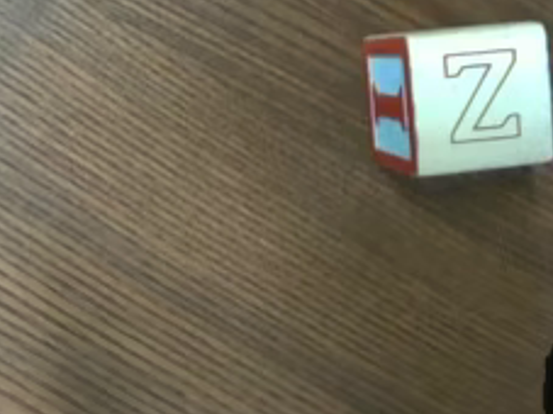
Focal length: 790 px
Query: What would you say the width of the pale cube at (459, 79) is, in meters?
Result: ~0.037 meters
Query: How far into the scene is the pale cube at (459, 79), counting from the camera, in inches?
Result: ~6.4 inches
